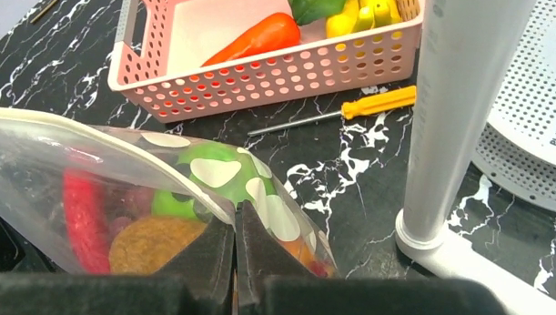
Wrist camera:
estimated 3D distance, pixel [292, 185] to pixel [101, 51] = 34.8 cm
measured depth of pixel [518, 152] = 32.6 cm
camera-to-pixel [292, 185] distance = 36.7 cm
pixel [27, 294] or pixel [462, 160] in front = pixel [27, 294]
